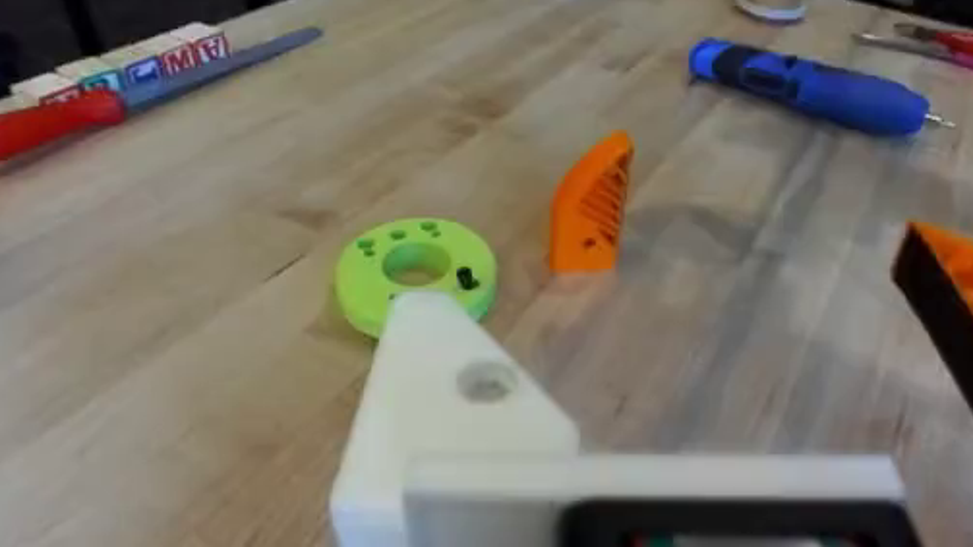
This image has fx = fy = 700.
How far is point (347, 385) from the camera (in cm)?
34.6
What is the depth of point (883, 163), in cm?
56.5
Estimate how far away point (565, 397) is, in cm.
35.2
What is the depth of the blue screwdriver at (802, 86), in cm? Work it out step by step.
Physical size ~ 24.0 cm
Opposite edges: (689, 58), (951, 124)
Apparent size = sqrt((951 - 689)**2 + (124 - 58)**2) = 270 px
Depth = focal length * physical size / apparent size = 700 * 24.0 / 270 = 62.2 cm
